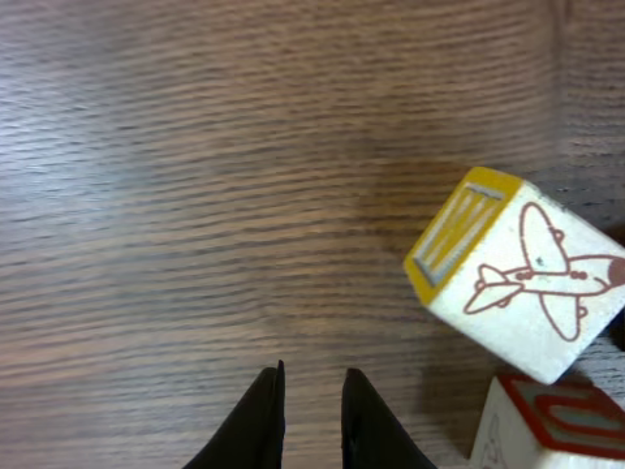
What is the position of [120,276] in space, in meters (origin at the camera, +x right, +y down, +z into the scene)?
(-0.051, 0.011, 0.113)

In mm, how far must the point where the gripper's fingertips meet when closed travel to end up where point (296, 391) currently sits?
26

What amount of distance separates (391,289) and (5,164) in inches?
4.11

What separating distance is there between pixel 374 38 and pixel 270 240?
0.054 metres

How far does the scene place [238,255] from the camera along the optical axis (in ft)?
0.361

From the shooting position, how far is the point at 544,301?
7.8 centimetres

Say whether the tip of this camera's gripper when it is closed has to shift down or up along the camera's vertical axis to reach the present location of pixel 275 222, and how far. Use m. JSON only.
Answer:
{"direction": "up", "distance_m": 0.038}

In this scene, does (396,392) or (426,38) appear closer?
(426,38)

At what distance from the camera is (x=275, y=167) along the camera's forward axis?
0.104 metres

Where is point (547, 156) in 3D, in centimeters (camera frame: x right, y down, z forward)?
(5.7, -1.9, 10.1)

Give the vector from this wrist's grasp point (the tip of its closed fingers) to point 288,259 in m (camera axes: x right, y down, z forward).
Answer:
(-0.006, -0.028, 0.015)

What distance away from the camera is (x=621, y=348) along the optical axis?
0.368 feet

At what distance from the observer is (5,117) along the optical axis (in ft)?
0.343

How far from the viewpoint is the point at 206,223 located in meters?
0.109

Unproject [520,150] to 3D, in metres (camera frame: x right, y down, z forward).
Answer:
(0.050, -0.020, 0.101)

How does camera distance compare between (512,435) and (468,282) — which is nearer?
(468,282)

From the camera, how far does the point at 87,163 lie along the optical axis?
10.6 centimetres

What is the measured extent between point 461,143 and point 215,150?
0.060 m

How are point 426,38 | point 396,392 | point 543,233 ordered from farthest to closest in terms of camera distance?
point 396,392 → point 426,38 → point 543,233

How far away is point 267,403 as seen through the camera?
0.244ft

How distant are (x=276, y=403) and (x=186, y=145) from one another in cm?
6.4

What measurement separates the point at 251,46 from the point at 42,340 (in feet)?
0.324

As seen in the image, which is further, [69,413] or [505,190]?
[69,413]

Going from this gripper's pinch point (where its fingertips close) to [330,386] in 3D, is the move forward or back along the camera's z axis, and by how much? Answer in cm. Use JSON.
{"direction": "forward", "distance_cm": 2.3}

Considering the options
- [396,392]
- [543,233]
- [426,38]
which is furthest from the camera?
[396,392]

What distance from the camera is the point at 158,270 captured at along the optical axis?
0.368ft
